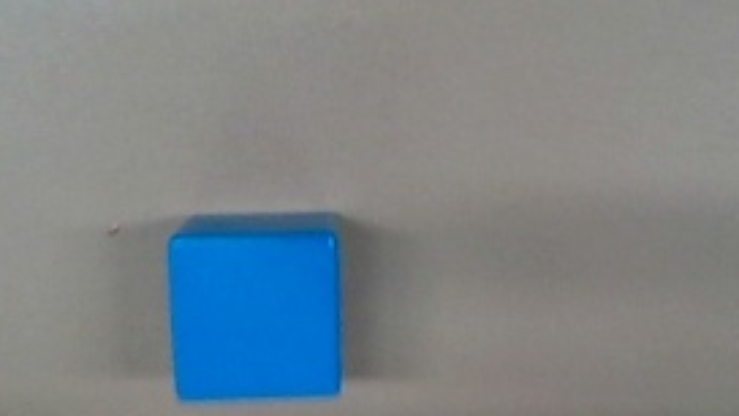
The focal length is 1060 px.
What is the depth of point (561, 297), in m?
0.364
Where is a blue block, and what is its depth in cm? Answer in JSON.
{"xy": [256, 273], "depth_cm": 30.6}
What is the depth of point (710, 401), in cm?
37.5
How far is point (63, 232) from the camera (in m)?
0.347
